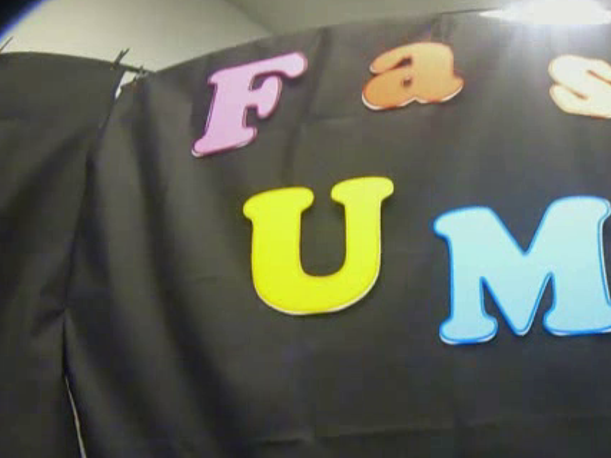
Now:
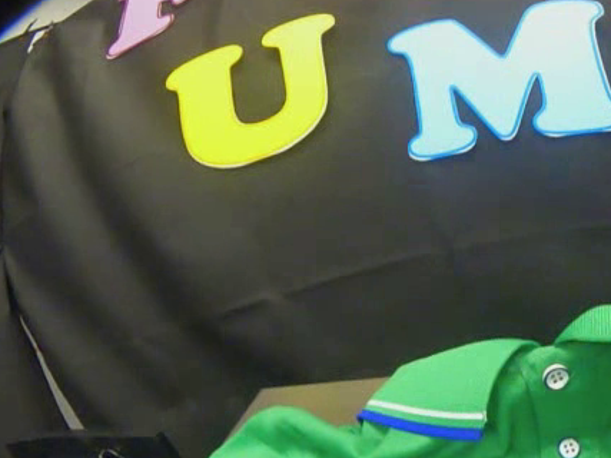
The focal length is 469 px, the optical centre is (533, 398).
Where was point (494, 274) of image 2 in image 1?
[497, 447]
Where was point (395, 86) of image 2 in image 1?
[436, 268]
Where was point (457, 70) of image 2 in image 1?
[487, 262]
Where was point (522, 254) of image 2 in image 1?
[523, 432]
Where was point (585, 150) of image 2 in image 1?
[583, 349]
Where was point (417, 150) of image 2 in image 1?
[447, 334]
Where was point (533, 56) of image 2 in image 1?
[549, 255]
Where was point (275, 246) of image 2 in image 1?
[316, 394]
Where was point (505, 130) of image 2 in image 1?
[520, 326]
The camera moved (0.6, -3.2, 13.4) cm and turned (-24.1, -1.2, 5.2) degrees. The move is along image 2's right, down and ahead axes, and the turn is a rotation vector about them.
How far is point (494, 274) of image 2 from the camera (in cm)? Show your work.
Same point in image 1: (497, 447)
Lens distortion: too large to triangulate
Depth by eye ≈ 75.3 cm
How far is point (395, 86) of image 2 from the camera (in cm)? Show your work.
Same point in image 1: (436, 268)
Lens distortion: too large to triangulate
Depth by eye ≈ 56.6 cm
